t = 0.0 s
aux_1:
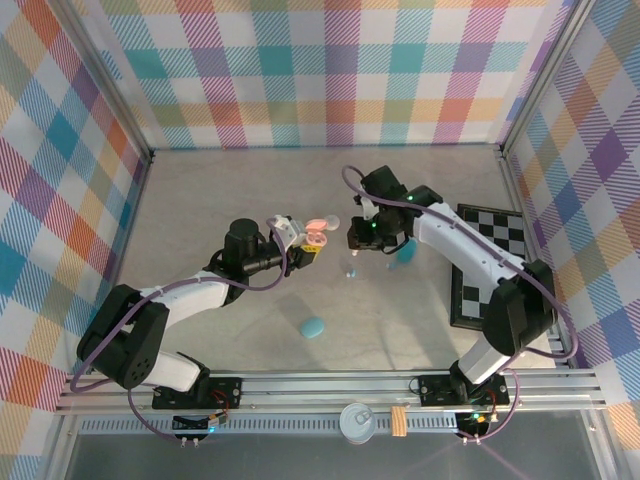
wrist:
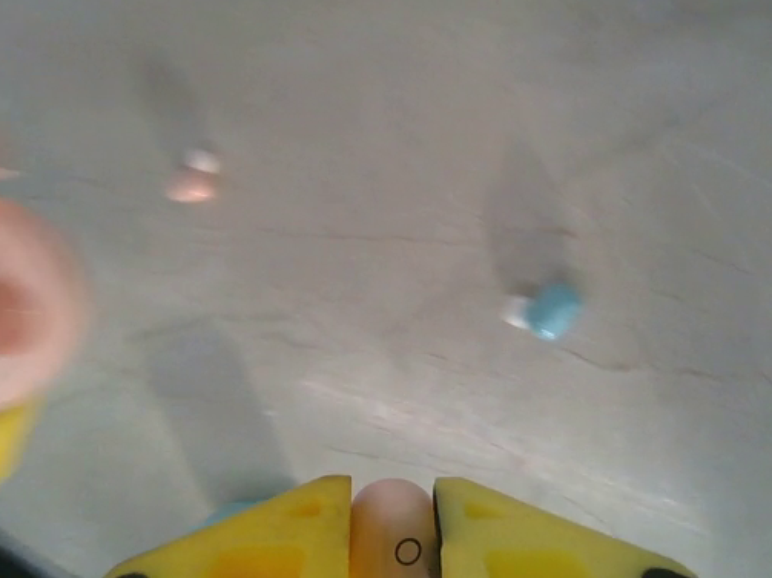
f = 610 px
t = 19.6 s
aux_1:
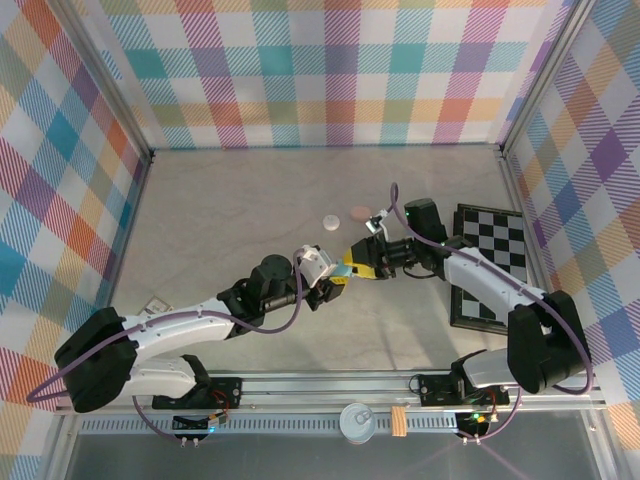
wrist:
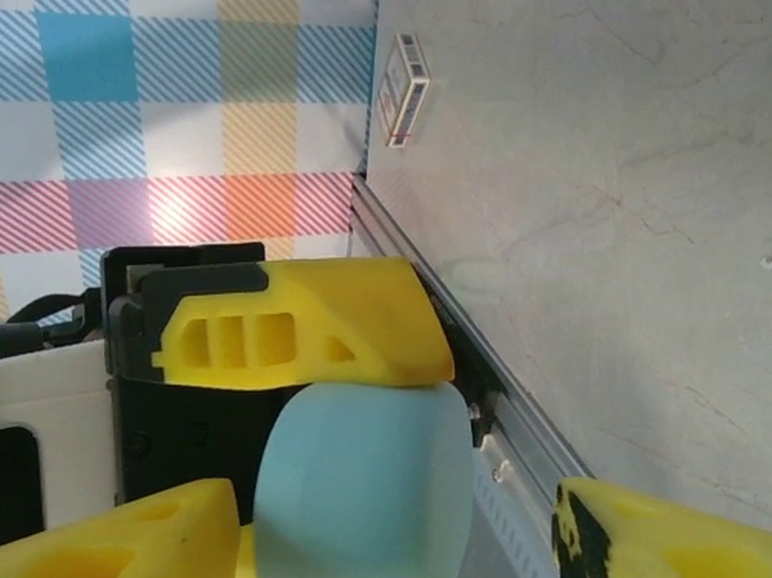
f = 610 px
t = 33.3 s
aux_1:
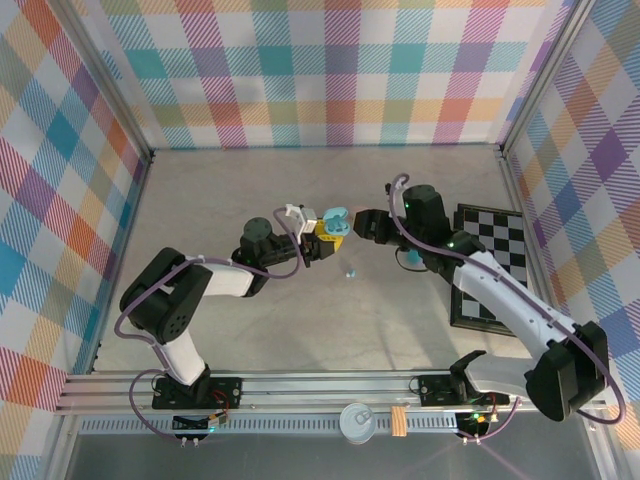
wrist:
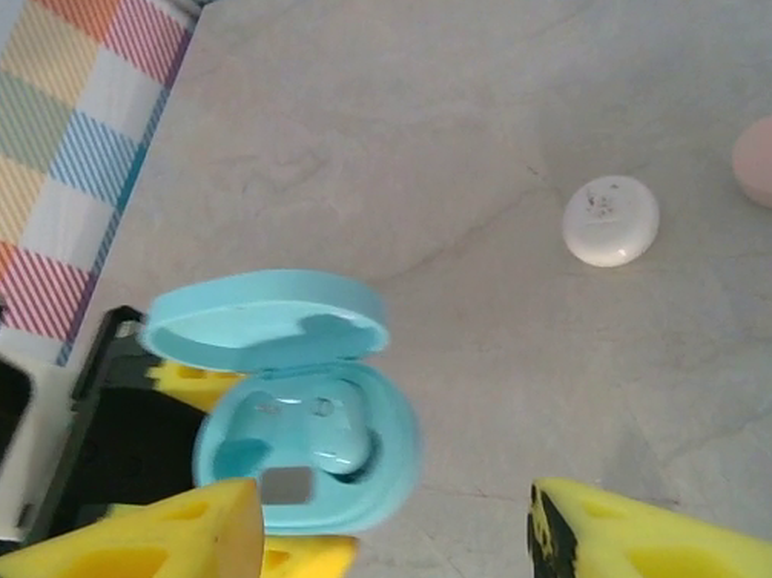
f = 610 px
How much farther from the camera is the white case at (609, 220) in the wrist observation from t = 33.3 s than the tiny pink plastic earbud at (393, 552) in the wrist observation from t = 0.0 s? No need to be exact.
22 cm
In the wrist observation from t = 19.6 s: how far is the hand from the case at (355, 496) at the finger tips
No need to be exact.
1 cm
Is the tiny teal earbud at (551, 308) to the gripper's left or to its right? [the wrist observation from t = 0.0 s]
right
